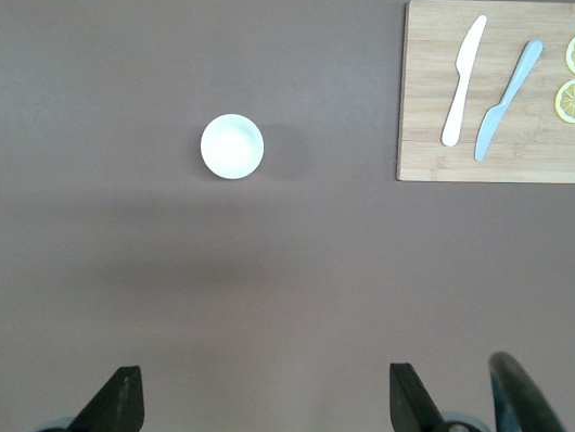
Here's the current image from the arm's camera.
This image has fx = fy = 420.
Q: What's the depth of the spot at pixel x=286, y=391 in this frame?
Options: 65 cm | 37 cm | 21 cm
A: 65 cm
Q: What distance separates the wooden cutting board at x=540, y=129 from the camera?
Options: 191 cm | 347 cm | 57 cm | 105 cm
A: 57 cm
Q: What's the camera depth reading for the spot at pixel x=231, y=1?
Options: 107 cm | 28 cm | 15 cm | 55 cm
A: 55 cm
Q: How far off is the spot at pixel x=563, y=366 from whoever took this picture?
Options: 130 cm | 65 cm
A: 65 cm
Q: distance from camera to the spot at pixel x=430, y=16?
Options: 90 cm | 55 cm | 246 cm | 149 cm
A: 55 cm
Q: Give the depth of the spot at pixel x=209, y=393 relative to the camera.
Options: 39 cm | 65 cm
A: 65 cm
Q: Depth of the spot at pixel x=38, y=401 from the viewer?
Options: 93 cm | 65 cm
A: 65 cm
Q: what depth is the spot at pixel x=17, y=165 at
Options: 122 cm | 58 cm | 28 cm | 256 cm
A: 58 cm
